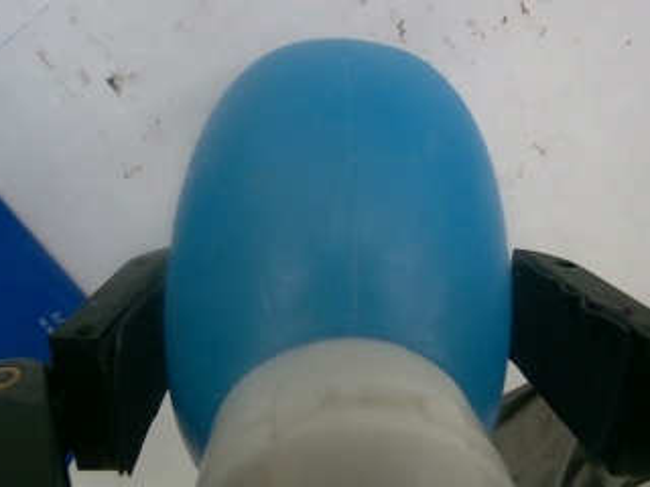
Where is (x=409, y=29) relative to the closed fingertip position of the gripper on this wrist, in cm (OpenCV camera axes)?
(3.4, -10.3, 8.4)

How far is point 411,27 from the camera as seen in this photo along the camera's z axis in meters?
0.20

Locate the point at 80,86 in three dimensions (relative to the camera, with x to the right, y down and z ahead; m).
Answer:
(-0.113, -0.073, 0.197)

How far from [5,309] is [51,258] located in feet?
0.14

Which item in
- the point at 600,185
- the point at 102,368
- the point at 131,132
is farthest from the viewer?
the point at 600,185

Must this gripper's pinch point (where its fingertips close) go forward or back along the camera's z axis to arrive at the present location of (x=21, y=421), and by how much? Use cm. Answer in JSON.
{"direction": "back", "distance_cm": 6.0}

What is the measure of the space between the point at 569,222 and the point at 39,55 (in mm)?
268

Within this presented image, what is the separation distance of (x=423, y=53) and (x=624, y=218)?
0.442 ft

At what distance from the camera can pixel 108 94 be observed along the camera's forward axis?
199 mm

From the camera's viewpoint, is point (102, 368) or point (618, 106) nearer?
point (102, 368)

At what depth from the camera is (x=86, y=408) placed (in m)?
0.07

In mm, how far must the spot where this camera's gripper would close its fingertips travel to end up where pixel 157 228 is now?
140

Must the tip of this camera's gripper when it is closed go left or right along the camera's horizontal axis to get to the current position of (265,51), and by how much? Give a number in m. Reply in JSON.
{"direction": "left", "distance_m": 0.030}

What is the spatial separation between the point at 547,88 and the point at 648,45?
0.152 ft

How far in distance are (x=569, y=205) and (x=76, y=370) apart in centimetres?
23.3

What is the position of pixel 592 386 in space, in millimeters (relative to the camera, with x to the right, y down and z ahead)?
(46, 25, 78)

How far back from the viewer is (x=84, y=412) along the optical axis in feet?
0.22

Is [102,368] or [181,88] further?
[181,88]

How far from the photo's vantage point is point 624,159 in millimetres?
222

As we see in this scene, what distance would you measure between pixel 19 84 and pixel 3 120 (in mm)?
20

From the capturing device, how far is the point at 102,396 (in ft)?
0.22

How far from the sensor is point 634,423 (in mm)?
71

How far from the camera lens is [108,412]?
0.07 m

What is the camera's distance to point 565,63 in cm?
20.6

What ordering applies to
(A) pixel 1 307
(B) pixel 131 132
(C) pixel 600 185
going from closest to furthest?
(A) pixel 1 307, (B) pixel 131 132, (C) pixel 600 185

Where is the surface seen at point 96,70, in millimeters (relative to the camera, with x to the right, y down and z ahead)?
(-104, -79, 195)

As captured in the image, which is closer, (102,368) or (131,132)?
(102,368)
